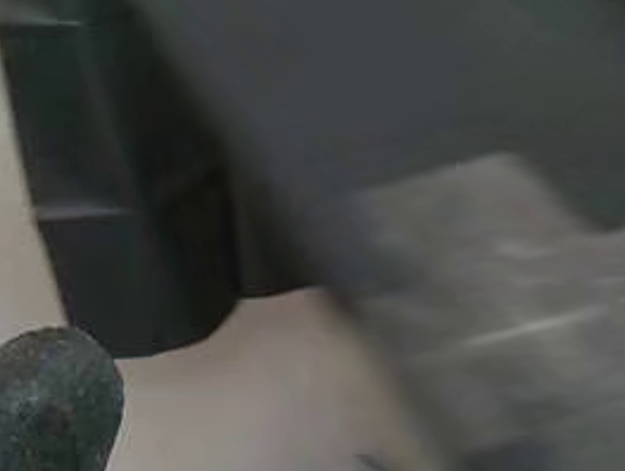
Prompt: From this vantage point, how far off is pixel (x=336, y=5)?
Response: 0.374 m

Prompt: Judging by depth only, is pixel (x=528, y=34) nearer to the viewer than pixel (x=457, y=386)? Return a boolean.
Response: False

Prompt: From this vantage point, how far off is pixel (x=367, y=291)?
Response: 0.243 m

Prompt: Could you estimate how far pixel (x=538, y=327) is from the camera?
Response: 0.228 m

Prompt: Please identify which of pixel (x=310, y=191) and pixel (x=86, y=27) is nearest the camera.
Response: Pixel (x=310, y=191)

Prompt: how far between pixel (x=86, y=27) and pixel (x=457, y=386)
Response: 0.623 m

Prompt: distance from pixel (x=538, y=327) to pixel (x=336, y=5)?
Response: 0.187 m

